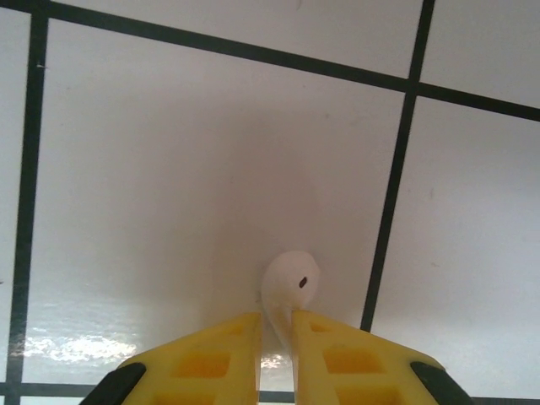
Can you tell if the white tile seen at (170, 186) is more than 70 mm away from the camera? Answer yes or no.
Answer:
Yes.
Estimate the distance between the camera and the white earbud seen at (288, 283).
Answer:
Roughly 98 mm.
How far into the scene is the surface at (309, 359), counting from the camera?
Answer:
65 mm or so.
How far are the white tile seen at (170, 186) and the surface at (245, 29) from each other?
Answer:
Around 46 mm, point to point.
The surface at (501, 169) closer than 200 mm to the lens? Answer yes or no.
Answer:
Yes.
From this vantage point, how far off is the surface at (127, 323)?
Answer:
Roughly 94 mm from the viewpoint.
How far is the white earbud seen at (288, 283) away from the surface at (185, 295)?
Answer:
About 30 mm.
